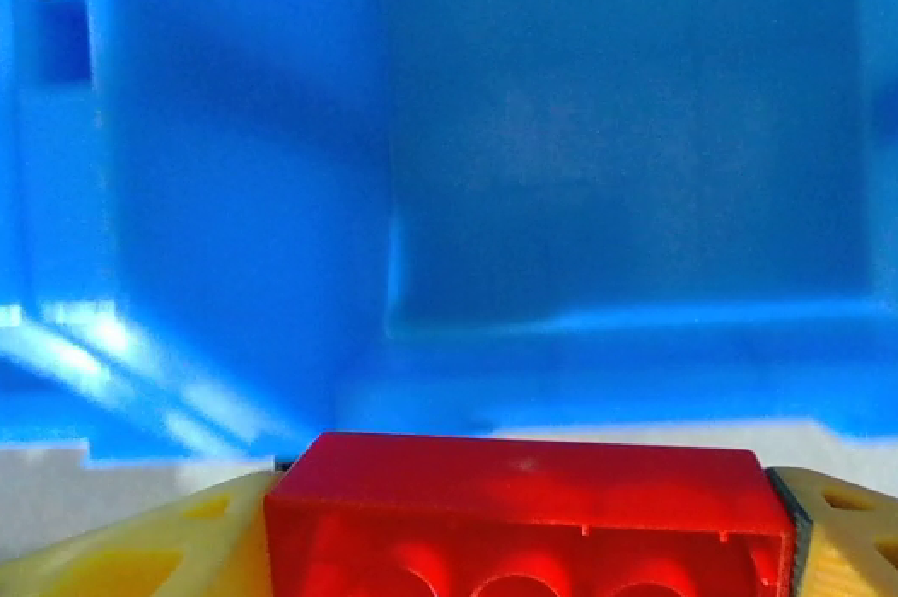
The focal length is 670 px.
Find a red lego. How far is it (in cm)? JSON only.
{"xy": [434, 551], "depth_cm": 8.2}
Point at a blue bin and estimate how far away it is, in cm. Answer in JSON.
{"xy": [384, 139], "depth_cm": 17.4}
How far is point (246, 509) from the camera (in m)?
0.079
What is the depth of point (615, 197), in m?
0.178
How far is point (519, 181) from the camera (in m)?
0.180
